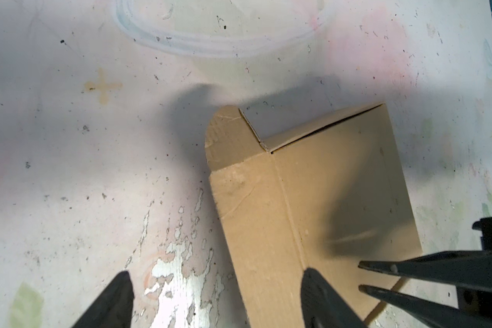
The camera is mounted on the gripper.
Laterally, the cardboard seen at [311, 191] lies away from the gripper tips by 0.072 metres to the right.
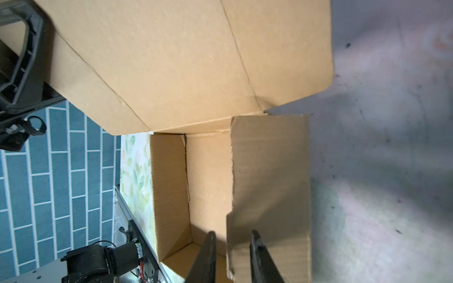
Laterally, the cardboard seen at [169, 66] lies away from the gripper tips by 0.040 metres to the left.
